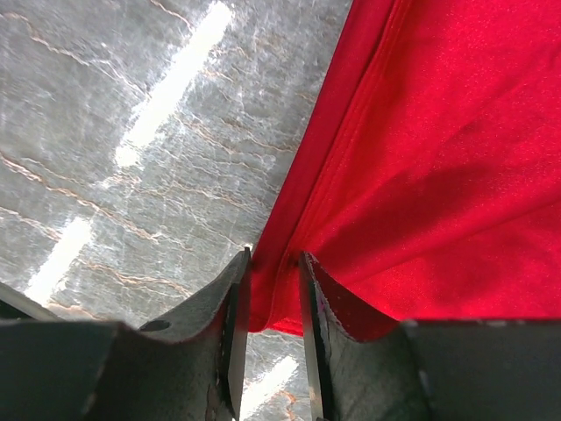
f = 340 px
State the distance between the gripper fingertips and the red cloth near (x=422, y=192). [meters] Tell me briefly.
0.068 m from the fingertips.
